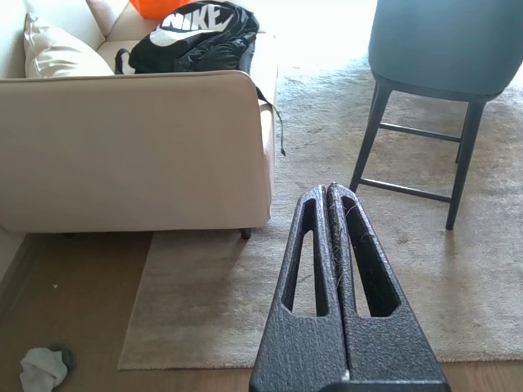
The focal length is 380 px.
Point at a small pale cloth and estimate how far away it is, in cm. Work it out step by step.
Pixel: (43, 374)
Edge pixels: (23, 357), (57, 385)
Span in the image = sqrt((57 - 23)^2 + (385 - 357)^2) = 44 px
Physical span ≈ 11.5 cm
Distance = focal length * physical span / span in the image = 380 * 11.5 / 44 = 99.3 cm
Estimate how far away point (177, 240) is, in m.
1.336
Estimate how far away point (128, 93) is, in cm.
81.2
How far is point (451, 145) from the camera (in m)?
1.625
